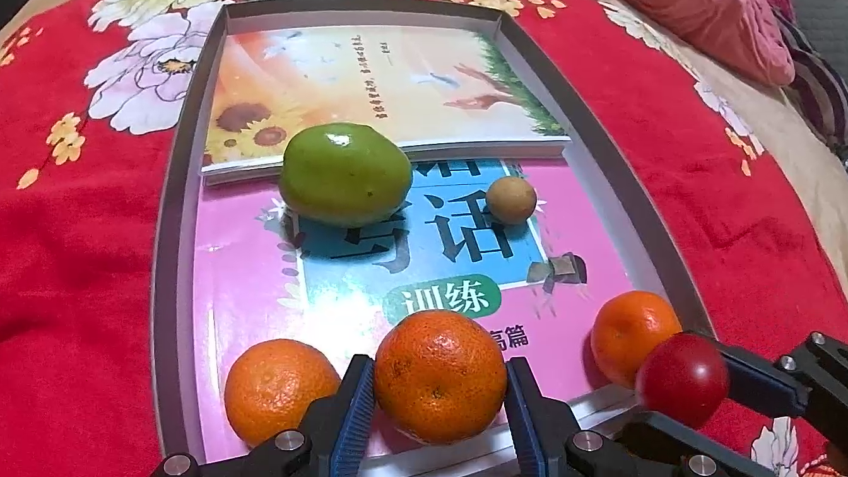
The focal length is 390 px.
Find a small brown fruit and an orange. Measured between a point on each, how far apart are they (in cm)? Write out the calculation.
Small brown fruit: pixel (511, 200), depth ~ 17.6 cm
Orange: pixel (441, 390), depth ~ 10.1 cm
Offset in the image plane ~ 7.1 cm
Depth offset = 17.6 - 10.1 = 7.5 cm
Straight-line distance = sqrt(offset in the image plane**2 + depth offset**2) = sqrt(7.1**2 + 7.5**2) = 10.3 cm
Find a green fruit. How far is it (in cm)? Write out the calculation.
Pixel: (346, 173)
Edge pixels: (337, 226), (355, 123)
Span in the image = sqrt((355 - 337)**2 + (226 - 123)**2) = 105 px
Actual span ~ 4.1 cm
Distance from the camera = focal length * actual span / span in the image = 390 * 4.1 / 105 = 15.2 cm
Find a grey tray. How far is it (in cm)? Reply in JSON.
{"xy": [166, 226], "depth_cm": 12.0}
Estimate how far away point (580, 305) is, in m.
0.177
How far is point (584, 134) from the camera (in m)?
0.224
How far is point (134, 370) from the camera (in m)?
0.115
